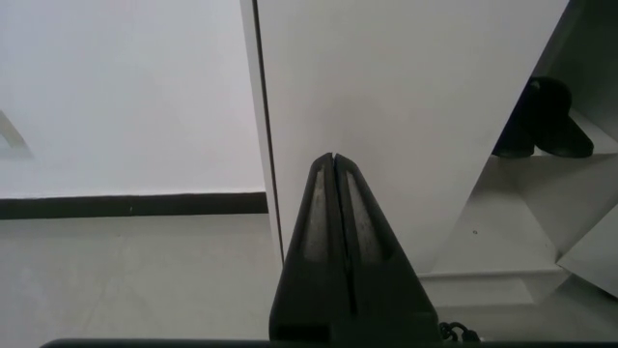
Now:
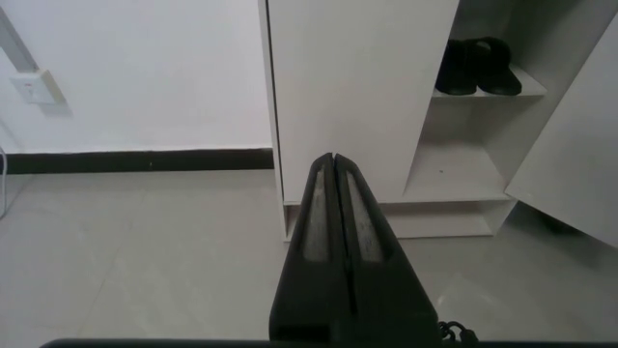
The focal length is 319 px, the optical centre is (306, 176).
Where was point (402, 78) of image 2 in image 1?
[446, 151]
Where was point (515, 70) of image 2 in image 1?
[577, 119]
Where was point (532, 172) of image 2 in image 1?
[600, 249]
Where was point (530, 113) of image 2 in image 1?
[597, 174]
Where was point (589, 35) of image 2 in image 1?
out of view
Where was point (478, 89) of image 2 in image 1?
[536, 149]
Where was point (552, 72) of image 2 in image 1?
out of view
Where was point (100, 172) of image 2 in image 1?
[73, 218]
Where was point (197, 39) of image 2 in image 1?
[178, 74]
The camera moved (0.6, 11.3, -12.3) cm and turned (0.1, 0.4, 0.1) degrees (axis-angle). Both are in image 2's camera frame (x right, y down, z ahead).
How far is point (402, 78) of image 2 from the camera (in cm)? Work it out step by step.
Same point in image 1: (446, 151)
Lens distortion: small
Corrected for the turn = (446, 151) rotated by (-0.1, -0.4, -0.1) degrees = (443, 151)
Disparity in y = 151 - 78 = 73 px
Pixels from centre = 151 - 176 = -25 px
Depth = (focal length * move down - pixels from centre * move ahead) / disparity = (319 * 11.3 - (-25) * (-12.3)) / 73 = (3604.7 - 307.5) / 73 = 3297.2 / 73 = 45.2 cm
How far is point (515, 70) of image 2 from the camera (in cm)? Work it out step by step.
Same point in image 1: (577, 119)
Lens distortion: small
Corrected for the turn = (577, 119) rotated by (-0.1, -0.4, -0.1) degrees = (573, 119)
Disparity in x = 573 - 515 = 58 px
Pixels from centre = 573 - 306 = 267 px
Depth = (focal length * move right - pixels from centre * move ahead) / disparity = (319 * 0.6 - 267 * (-12.3)) / 58 = (191.4 - (-3284.1)) / 58 = 3475.5 / 58 = 59.9 cm
